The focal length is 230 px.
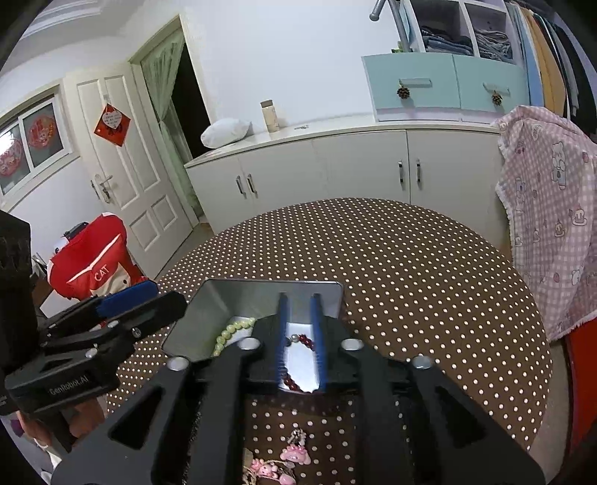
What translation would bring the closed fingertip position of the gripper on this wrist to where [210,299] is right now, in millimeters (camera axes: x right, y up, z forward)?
(-92, -22, 95)

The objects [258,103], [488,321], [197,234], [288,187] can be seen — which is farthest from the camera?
[197,234]

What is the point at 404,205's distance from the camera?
363mm

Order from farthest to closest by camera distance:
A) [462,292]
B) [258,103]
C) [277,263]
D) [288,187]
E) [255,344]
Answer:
[258,103] → [288,187] → [277,263] → [462,292] → [255,344]

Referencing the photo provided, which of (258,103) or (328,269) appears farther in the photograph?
(258,103)

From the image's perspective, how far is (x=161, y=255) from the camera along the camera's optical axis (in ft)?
5.926

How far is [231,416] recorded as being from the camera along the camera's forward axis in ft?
0.149

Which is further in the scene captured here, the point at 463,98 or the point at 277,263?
the point at 463,98

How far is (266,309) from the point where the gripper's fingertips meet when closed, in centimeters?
10.5

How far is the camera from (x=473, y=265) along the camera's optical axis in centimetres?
21.9

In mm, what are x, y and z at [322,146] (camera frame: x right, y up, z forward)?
(99, 383, 849)

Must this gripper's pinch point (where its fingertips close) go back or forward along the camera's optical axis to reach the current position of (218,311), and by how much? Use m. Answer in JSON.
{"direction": "forward", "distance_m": 0.103}

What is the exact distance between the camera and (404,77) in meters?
0.636

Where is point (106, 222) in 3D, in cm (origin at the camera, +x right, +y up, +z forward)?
(-81.8, 8.8, 73.5)

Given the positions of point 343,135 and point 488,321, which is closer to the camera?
point 488,321

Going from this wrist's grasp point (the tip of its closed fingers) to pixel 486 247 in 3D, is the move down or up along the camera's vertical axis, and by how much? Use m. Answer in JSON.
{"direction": "up", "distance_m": 0.030}

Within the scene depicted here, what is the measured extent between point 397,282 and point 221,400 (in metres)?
0.231

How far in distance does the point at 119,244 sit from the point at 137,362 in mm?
779

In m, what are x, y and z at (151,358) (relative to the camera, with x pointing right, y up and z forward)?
(-0.185, -0.146, 0.223)

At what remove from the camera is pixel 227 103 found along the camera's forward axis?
51.34 inches

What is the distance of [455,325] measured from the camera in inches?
6.81

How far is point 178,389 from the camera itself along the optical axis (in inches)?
2.05

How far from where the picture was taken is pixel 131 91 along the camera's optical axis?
1.339 meters

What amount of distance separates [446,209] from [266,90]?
3.901ft

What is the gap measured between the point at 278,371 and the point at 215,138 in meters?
1.449

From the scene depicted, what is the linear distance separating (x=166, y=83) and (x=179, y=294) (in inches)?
89.49

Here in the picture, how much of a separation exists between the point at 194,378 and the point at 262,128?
1.525 meters
